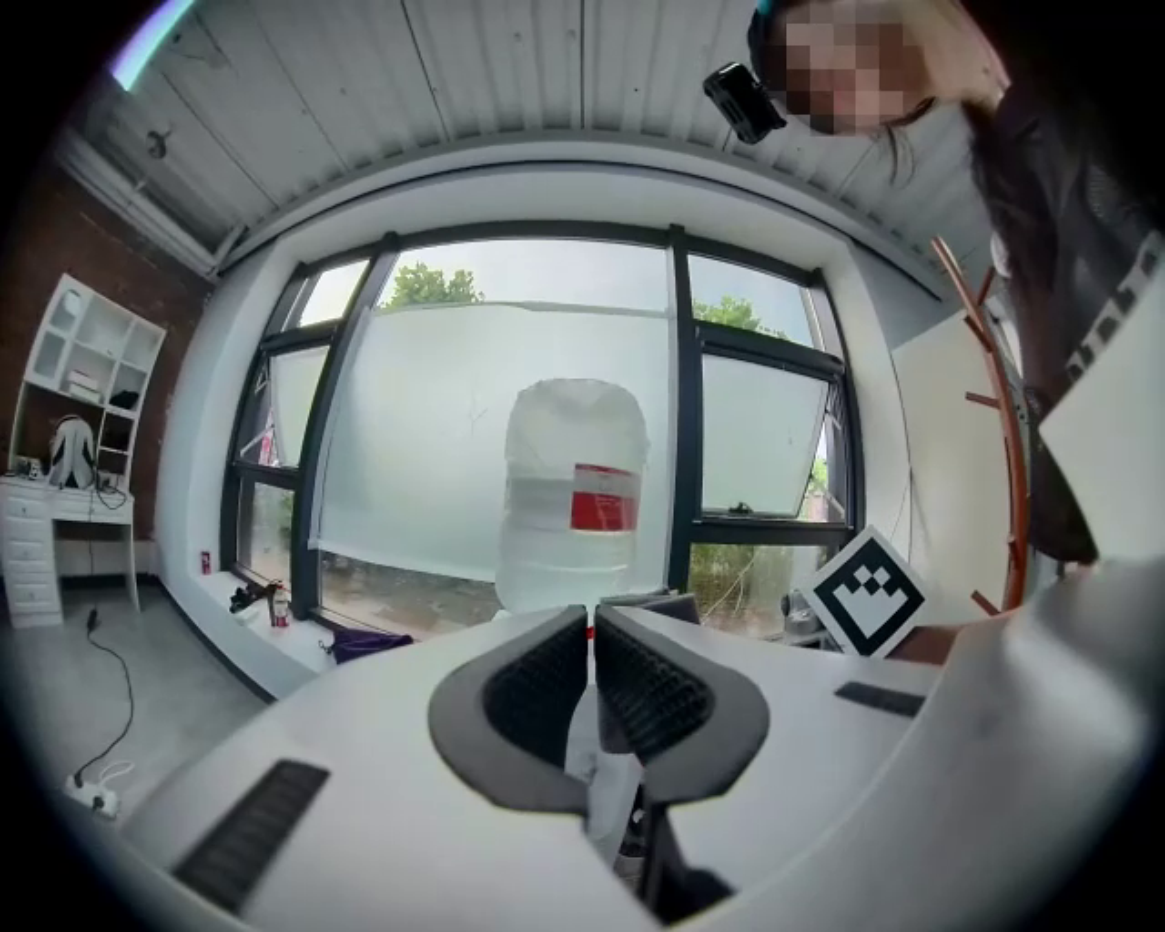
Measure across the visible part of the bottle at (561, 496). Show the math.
True span ≈ 22.0 cm
Edges: (506, 492), (638, 503)
Span in the image = √((638 − 506)² + (503 − 492)²) = 132 px
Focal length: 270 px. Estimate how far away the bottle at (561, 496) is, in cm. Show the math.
Distance = focal length × true span ÷ span in the image = 270 × 22.0 ÷ 132 = 45.0 cm
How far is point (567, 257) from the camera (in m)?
1.210
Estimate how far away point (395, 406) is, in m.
1.117
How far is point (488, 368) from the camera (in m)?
1.130
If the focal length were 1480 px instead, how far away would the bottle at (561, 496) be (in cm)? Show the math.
Distance = focal length × true span ÷ span in the image = 1480 × 22.0 ÷ 132 = 246.7 cm
